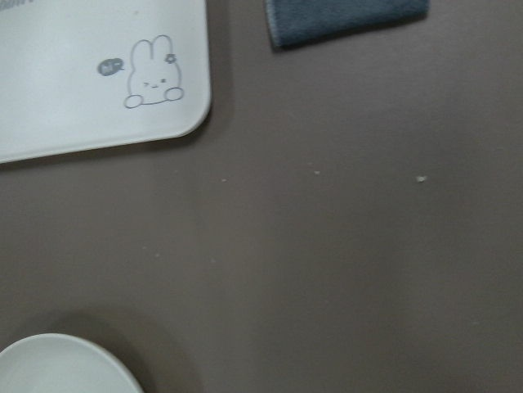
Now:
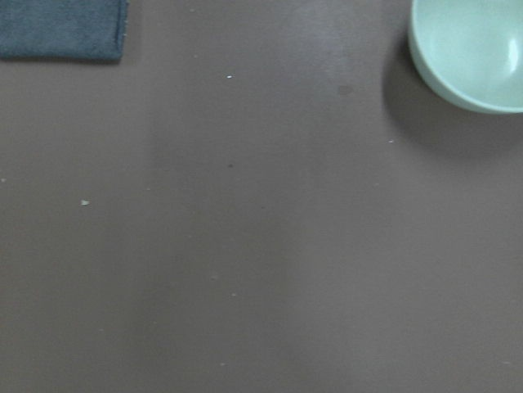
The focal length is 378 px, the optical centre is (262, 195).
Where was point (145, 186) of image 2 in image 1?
[496, 145]
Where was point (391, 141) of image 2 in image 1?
out of view
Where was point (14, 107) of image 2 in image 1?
[315, 93]
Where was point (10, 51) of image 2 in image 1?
[304, 34]
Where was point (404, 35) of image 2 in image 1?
out of view
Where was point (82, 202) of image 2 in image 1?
[419, 179]
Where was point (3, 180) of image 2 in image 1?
[319, 172]
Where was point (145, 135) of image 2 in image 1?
[482, 88]
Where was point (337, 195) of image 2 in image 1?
out of view
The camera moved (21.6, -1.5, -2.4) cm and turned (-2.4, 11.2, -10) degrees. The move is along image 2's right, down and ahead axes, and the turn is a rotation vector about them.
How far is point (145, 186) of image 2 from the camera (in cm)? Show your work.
Same point in image 1: (496, 145)
Lens distortion: small
With the camera's turn undone = (496, 145) rotated by (2.4, -11.2, 10) degrees = (411, 166)
Disparity in x = 411 - 145 = 266 px
Pixels from centre = 411 - 262 = 149 px
Depth = (focal length × move right - pixels from centre × move ahead) / disparity = (378 × 21.6 - 149 × (-2.4)) / 266 = (8164.8 - (-357.6)) / 266 = 8522.4 / 266 = 32.0 cm
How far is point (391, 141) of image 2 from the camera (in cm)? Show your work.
Same point in image 1: out of view, so can't triangulate
Depth ≈ 30.8 cm
